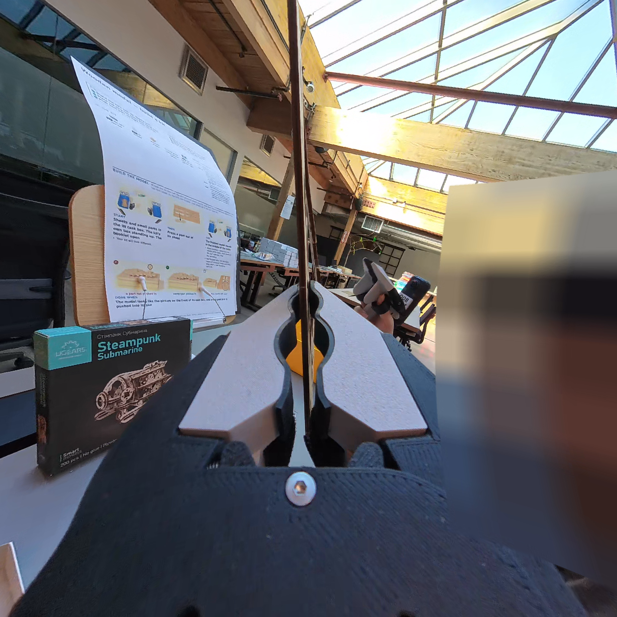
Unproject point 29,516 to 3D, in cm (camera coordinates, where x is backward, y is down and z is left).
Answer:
(-27.5, 22.1, 29.7)

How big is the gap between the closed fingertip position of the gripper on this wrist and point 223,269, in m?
0.500

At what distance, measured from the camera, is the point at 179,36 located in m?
3.509

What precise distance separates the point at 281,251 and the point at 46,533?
3.490 m

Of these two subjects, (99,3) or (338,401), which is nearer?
(338,401)

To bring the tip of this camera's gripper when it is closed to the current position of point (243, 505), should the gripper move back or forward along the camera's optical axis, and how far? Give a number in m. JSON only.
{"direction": "back", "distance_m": 0.105}

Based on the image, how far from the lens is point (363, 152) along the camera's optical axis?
4449mm

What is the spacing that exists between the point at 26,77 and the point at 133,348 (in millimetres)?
4143

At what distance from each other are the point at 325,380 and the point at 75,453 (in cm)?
42.2

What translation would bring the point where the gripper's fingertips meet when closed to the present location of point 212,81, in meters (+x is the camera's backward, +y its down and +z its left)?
(-3.994, -3.623, 1.541)

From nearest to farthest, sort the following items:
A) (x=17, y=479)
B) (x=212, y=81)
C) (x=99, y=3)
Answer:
(x=17, y=479) → (x=99, y=3) → (x=212, y=81)

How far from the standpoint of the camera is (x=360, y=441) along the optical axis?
0.217ft

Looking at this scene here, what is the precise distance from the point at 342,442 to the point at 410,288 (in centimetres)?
53.4

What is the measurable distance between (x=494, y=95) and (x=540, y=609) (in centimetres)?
538.0

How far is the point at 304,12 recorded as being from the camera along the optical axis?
364.5 centimetres

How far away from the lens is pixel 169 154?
1.600ft

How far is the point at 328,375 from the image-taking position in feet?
0.260

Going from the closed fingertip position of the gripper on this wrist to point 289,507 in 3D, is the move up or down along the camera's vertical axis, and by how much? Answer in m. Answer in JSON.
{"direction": "down", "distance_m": 0.051}

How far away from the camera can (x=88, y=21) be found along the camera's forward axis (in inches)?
108.37

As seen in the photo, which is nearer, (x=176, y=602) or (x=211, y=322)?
(x=176, y=602)

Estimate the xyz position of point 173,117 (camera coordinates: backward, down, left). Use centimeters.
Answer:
(-399.2, -294.2, 208.9)

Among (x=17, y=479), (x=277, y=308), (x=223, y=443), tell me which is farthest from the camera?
(x=17, y=479)

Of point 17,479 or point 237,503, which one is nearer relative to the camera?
point 237,503

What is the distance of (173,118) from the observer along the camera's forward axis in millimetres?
4002

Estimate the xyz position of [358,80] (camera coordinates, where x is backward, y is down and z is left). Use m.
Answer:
(-4.370, -3.843, -0.844)

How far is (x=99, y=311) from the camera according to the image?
0.380 metres

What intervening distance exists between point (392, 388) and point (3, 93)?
4387 millimetres
